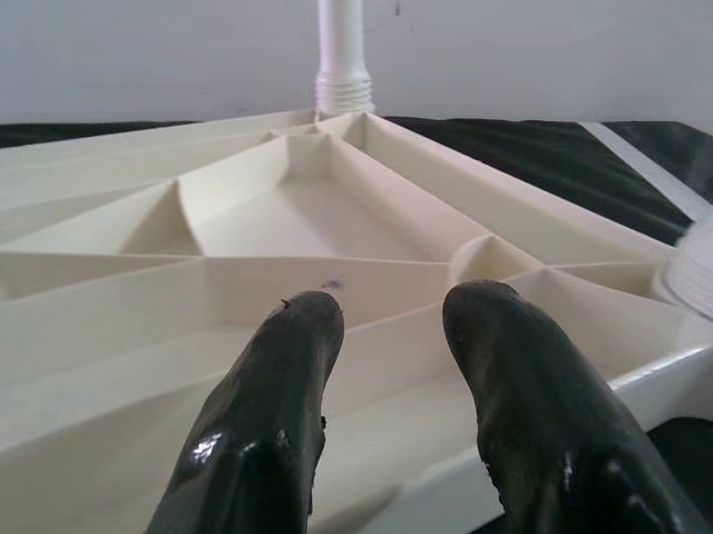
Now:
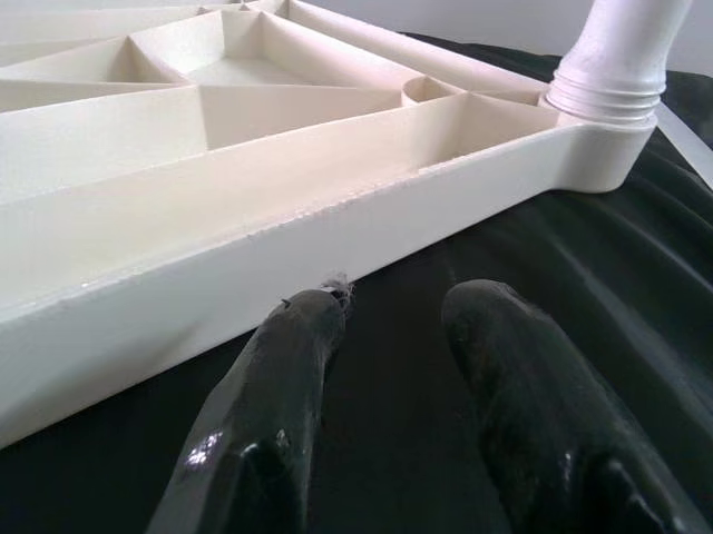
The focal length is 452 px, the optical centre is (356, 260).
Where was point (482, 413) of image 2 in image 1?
on the gripper
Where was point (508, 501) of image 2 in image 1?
on the gripper
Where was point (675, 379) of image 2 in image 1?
out of view
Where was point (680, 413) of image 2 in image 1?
out of view
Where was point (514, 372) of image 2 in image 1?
on the gripper
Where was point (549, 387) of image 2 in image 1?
on the gripper
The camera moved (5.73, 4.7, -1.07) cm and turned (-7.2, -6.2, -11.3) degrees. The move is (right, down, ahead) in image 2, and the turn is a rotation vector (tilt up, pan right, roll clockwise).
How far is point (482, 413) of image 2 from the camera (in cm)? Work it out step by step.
Match in image 1: it moves with the camera, so can't triangulate
Depth ≈ 7.4 cm
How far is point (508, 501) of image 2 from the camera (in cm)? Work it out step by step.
Match in image 1: it moves with the camera, so can't triangulate
Depth ≈ 6.5 cm
